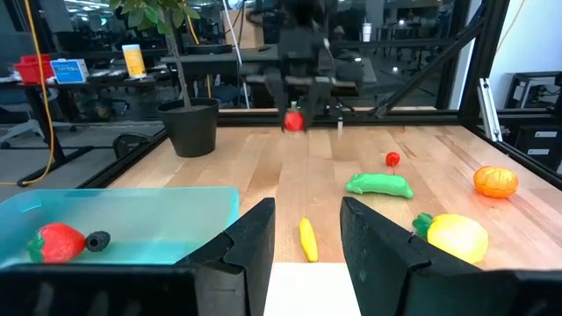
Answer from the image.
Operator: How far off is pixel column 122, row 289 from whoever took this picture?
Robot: 36 millimeters.
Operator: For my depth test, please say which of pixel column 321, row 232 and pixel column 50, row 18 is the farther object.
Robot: Pixel column 50, row 18.
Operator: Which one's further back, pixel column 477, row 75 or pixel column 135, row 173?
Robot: Pixel column 477, row 75.
